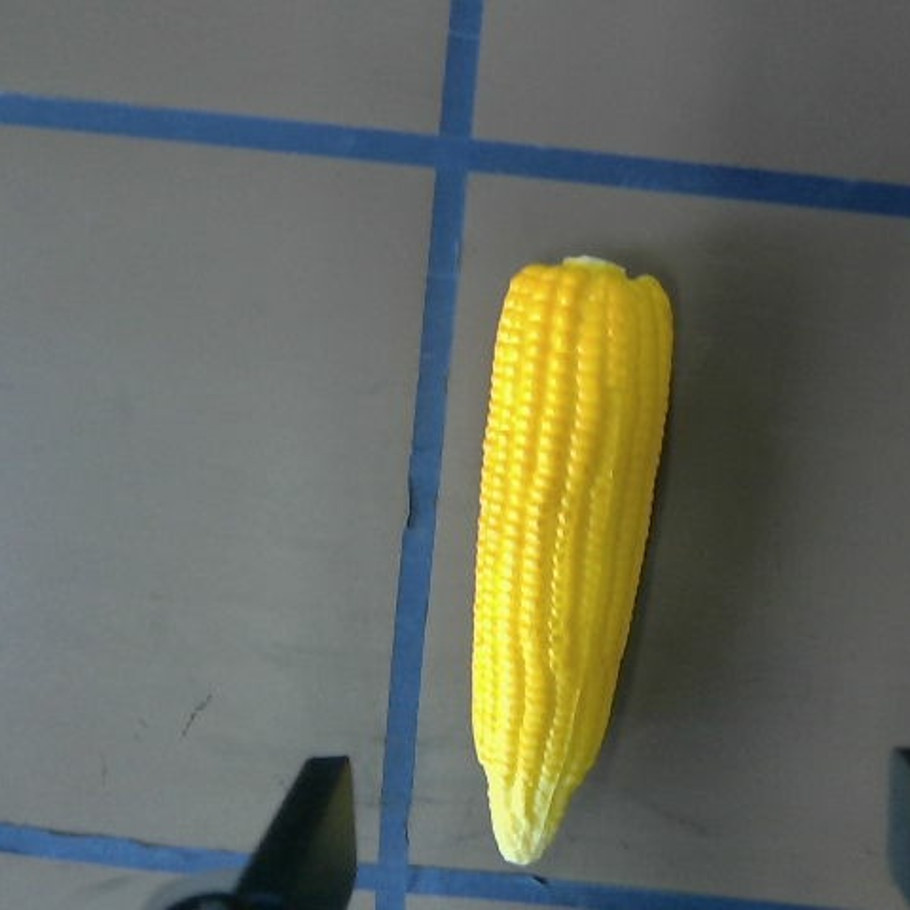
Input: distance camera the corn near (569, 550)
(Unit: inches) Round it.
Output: That's 10in.
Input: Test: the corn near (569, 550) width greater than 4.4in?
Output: No
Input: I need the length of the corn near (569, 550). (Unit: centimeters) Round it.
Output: 18cm.
